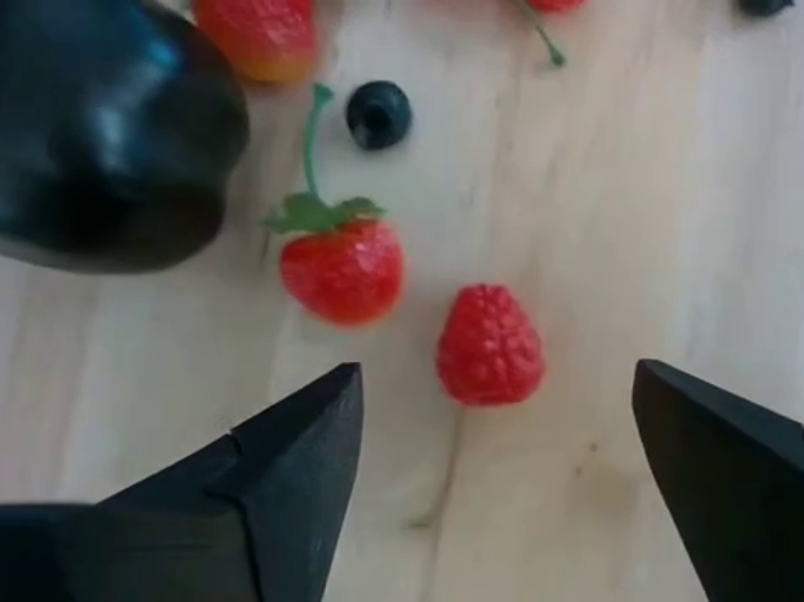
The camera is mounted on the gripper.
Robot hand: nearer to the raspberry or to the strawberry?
raspberry
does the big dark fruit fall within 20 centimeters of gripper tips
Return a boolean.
True
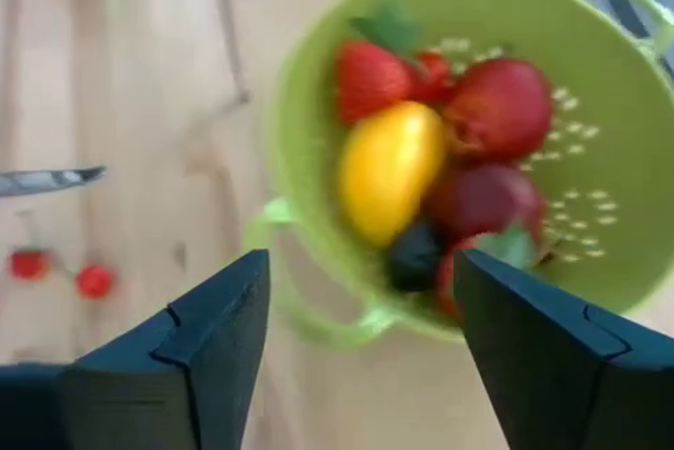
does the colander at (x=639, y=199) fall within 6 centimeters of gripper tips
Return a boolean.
False
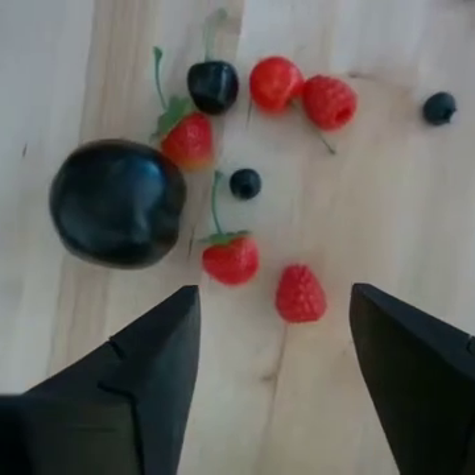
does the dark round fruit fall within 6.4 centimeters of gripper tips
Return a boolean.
False
